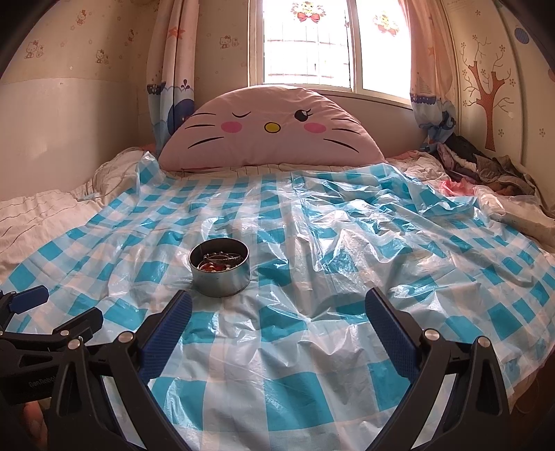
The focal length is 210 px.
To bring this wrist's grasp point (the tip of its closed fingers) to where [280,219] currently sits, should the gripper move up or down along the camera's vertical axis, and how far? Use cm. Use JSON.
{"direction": "up", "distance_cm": 6.6}

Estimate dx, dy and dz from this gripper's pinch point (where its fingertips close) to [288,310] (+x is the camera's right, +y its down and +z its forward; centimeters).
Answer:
(1.1, 6.6, 14.1)

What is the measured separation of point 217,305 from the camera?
0.921 ft

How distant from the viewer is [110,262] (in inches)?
13.40

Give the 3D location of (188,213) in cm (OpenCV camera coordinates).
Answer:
(-26.4, -5.6, 58.3)

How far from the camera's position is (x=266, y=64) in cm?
111.4

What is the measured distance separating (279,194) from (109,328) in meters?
0.57

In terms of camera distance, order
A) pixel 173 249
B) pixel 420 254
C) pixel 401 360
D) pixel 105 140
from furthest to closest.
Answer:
pixel 105 140
pixel 173 249
pixel 420 254
pixel 401 360

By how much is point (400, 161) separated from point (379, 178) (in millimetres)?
469

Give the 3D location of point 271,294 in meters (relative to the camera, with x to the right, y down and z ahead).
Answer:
(-0.011, 0.088, 0.295)

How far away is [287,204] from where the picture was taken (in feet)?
1.77

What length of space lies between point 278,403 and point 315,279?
0.631 ft

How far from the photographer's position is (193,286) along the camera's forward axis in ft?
1.04

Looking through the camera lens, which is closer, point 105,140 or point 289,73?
point 105,140

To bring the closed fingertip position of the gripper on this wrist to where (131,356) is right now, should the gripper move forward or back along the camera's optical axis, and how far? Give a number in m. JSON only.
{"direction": "back", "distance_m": 0.074}

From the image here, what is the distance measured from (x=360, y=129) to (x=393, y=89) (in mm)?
642

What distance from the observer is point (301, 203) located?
0.55 m

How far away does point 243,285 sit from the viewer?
1.045 feet

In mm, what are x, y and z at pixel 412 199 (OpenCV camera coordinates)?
(384, -96, 523)

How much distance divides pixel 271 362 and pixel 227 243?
233mm

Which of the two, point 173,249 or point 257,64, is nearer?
point 173,249

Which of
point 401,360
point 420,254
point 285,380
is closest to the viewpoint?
point 401,360

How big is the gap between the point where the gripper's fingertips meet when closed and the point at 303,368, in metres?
0.10

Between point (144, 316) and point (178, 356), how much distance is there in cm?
9.5

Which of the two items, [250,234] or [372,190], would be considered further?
[372,190]

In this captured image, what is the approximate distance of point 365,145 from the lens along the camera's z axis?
903mm

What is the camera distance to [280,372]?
0.556 feet
